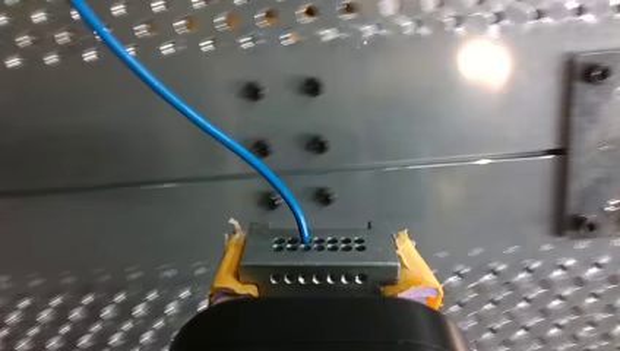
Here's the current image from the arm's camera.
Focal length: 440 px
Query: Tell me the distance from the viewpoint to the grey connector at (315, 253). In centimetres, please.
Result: 12.5 centimeters
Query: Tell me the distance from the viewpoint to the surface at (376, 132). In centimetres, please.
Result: 23.2 centimeters
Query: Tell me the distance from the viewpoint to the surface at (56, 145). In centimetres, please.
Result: 23.6 centimeters
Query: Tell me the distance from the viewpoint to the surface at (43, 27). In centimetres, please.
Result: 21.7 centimeters
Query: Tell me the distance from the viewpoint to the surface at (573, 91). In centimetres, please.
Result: 22.1 centimeters
